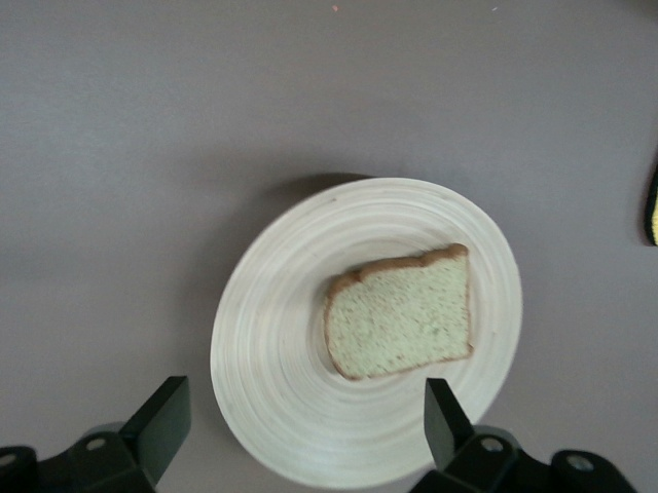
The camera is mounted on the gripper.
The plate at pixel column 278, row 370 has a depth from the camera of 36.2 centimeters.
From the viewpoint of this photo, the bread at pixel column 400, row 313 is 36.9 centimeters away.
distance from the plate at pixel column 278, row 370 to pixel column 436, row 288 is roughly 16.4 centimeters
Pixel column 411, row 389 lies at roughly 41.3 centimeters from the camera.
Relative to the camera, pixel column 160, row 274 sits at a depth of 33.4 centimeters.
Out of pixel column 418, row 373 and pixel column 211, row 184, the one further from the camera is pixel column 418, row 373.
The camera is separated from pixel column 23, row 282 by 30.3 centimeters.
